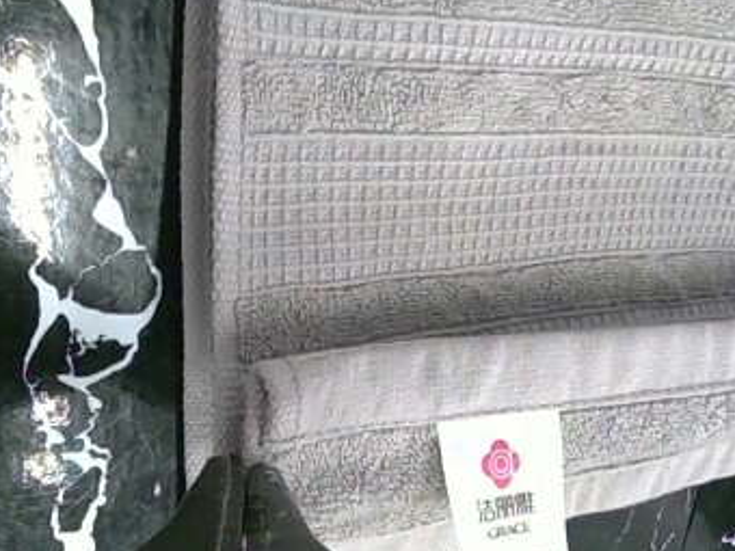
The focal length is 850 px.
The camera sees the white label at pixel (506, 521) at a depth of 0.16 meters.
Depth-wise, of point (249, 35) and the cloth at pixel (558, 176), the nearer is point (249, 35).
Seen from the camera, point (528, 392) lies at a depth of 0.18 meters.
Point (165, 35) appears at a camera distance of 0.15 meters.
